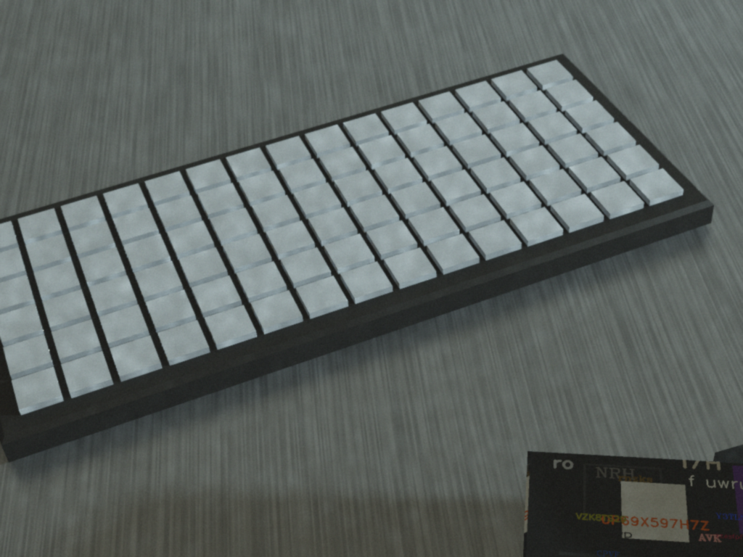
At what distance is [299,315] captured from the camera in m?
0.473

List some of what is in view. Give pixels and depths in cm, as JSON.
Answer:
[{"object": "keyboard", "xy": [317, 245], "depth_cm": 50.7}]

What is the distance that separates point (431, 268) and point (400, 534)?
0.117m

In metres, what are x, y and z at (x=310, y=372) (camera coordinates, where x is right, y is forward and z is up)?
(-0.024, 0.474, -0.037)

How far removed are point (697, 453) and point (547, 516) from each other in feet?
0.374

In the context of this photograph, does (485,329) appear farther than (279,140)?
No

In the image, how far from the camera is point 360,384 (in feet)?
1.534

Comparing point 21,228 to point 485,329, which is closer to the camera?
point 485,329

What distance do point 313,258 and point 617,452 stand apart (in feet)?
0.478

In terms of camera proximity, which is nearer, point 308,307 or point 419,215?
point 308,307

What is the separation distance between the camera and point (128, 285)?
49.3 cm

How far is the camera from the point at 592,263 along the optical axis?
1.666ft

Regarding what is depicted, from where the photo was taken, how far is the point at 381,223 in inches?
20.12

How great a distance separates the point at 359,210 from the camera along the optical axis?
517mm

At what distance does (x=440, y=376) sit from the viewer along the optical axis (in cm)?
46.8

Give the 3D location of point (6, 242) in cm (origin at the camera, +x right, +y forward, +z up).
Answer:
(-15.5, 51.7, 1.5)

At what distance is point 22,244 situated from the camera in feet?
1.707

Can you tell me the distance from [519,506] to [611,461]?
7.5cm
